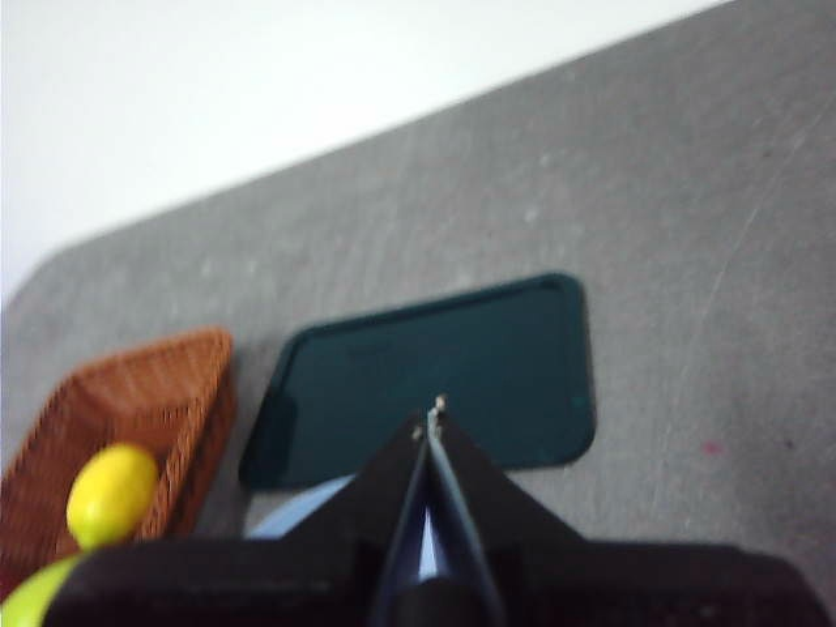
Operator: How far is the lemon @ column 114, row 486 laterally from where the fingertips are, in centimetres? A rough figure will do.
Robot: 22 centimetres to the left.
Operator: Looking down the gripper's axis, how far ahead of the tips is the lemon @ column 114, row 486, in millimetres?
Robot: 243 millimetres.
